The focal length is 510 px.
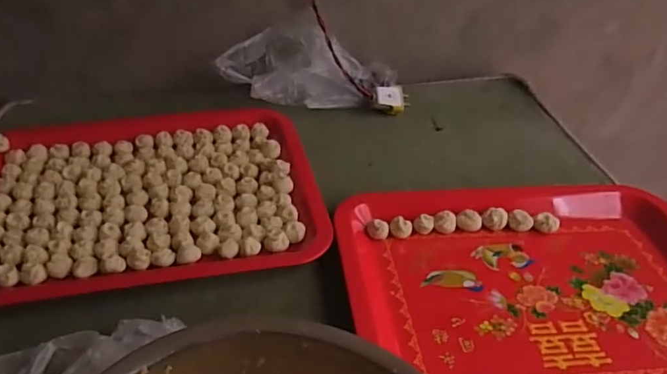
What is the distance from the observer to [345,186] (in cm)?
59.3

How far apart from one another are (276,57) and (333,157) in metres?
0.179

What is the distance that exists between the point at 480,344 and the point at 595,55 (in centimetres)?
60.2

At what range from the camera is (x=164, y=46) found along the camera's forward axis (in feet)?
2.262

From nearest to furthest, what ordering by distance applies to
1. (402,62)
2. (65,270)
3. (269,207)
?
(65,270) < (269,207) < (402,62)

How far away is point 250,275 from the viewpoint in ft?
1.568

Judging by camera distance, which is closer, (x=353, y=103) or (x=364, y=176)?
(x=364, y=176)

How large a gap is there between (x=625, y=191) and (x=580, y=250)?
0.306 feet

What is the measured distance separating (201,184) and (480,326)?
323 mm

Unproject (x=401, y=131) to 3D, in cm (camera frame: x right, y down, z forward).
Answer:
(9.1, -7.4, 70.3)

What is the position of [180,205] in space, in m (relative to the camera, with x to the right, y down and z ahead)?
(-0.164, 0.020, 0.528)

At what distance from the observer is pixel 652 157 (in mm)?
1010

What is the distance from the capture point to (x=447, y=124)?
2.357ft

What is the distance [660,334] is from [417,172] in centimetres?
29.1

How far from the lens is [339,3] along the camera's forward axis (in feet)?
2.311

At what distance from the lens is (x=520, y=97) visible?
30.58 inches

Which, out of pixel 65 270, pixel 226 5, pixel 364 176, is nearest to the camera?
pixel 65 270

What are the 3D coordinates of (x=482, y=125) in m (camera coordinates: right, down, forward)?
(0.204, -0.083, 0.723)

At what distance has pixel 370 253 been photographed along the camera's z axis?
512mm

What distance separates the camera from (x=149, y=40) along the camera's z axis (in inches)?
26.75

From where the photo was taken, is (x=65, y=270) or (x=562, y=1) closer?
(x=65, y=270)

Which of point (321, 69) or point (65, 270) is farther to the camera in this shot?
point (321, 69)

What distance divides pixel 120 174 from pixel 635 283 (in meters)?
0.545
